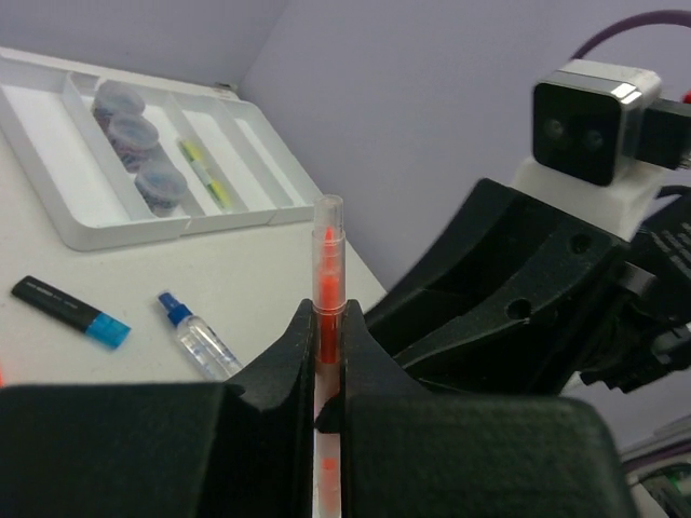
<question>From where this photo was taken, how far away is the blue-capped highlighter @ (70,314), in centimeters? A rough figure will do. Reply in plain English.</question>
<answer>Around 39 cm.</answer>
<question>How far off is the small bottle @ (199,340) from whoever took this picture, in centimeters? A rough figure will do. Reply in plain English.</question>
<answer>The camera is 45 cm from the small bottle @ (199,340).</answer>
<question>Would you say the surface at (557,416) is behind the red pen @ (327,271), depth-wise, from the camera's view?</question>
<answer>Nope.</answer>
<question>How far is the small bottle @ (199,340) located from the surface at (37,369), in centimeters? A rough figure will do. Reply in plain English.</question>
<answer>The distance is about 14 cm.</answer>
<question>How much farther from the viewer is the surface at (301,241) than the surface at (108,246), in centimeters? A rough figure will do. Reply in plain English.</question>
<answer>Around 26 cm, I think.</answer>
